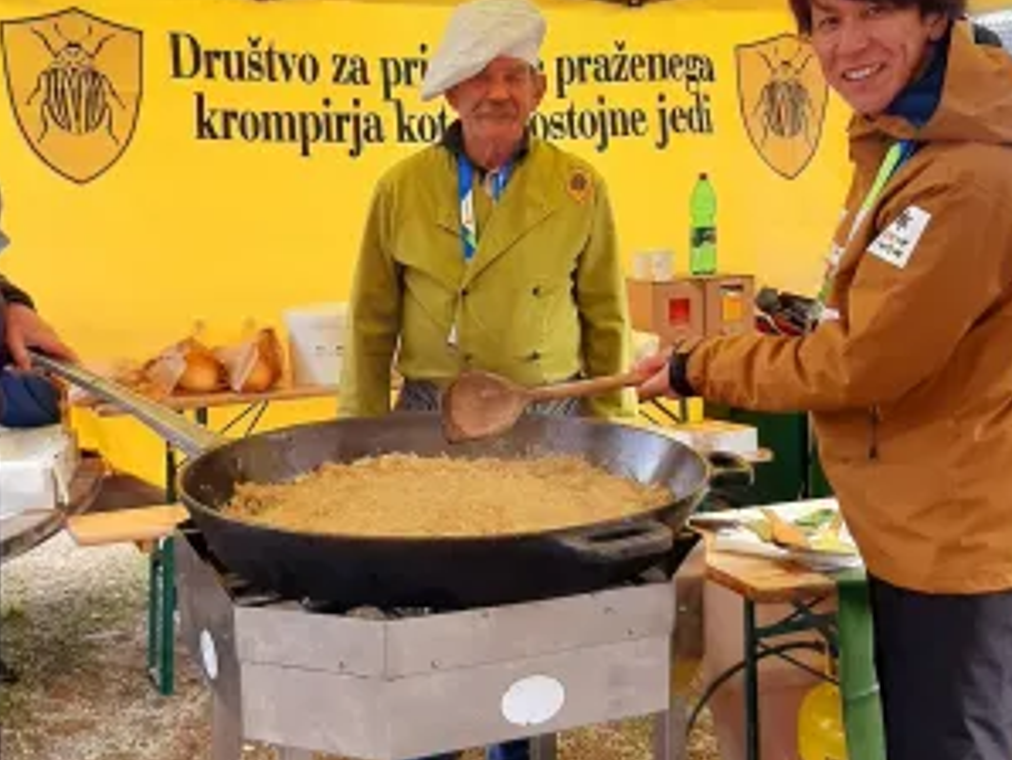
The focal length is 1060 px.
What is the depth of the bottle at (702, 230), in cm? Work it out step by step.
Edge pixels: (703, 172), (702, 275)
Real size ≈ 34.0 cm
Apparent size = √((703 − 702)² + (275 − 172)²) = 103 px
Depth = focal length × real size ÷ apparent size = 1060 × 34.0 ÷ 103 = 349.9 cm
